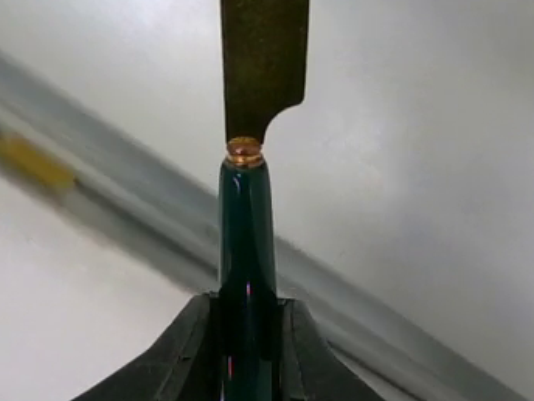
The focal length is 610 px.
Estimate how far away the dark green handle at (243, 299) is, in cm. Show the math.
True size ≈ 1.2 cm
Edges: (220, 301), (276, 298)
Apparent size = √((276 − 220)² + (301 − 298)²) = 56 px
Distance from the camera = focal length × true size / apparent size = 610 × 1.2 / 56 = 13.1 cm
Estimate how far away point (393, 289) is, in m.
0.266
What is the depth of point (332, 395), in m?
0.087
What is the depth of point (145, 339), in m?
0.298
